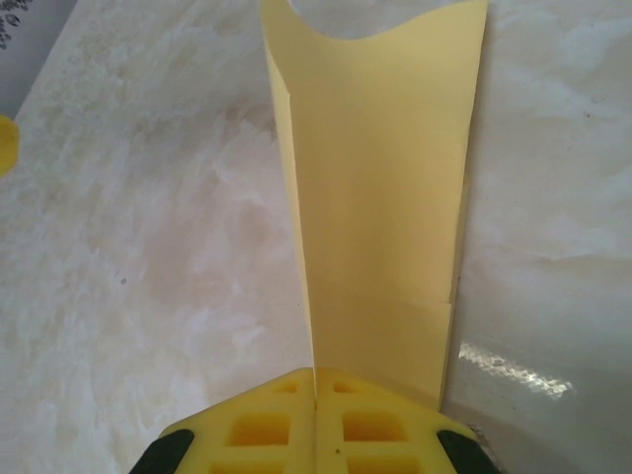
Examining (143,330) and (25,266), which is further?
(25,266)

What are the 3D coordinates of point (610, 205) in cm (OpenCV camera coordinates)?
(6.7, -0.8, 8.8)

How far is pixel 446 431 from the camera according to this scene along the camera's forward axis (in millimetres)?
65

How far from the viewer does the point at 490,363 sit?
0.297ft

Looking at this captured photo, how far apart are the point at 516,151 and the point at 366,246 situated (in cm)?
4.8

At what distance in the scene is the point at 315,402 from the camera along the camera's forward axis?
2.94 inches

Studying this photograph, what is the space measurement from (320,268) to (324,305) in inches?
0.43

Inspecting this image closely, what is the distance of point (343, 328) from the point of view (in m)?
0.107

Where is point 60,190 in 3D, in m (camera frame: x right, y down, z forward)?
(-0.196, -0.039, 0.294)

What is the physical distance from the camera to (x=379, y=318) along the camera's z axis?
0.106 m

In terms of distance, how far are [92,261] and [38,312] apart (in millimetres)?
60

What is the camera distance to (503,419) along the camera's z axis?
0.085 m

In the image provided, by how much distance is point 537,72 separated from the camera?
0.109 m

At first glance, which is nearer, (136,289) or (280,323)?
(280,323)

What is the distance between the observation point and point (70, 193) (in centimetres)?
28.0

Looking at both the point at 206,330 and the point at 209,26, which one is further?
the point at 209,26

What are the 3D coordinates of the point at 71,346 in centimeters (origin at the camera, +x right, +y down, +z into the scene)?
(-13.1, 5.6, 20.5)

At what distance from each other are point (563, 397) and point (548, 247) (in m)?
0.034

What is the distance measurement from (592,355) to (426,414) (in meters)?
0.040

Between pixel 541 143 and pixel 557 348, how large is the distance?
5.2 cm

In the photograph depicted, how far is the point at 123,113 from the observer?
27.3 centimetres

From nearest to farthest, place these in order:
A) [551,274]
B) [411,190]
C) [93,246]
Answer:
[551,274], [411,190], [93,246]

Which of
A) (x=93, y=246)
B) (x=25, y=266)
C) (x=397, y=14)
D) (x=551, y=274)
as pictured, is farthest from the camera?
(x=25, y=266)
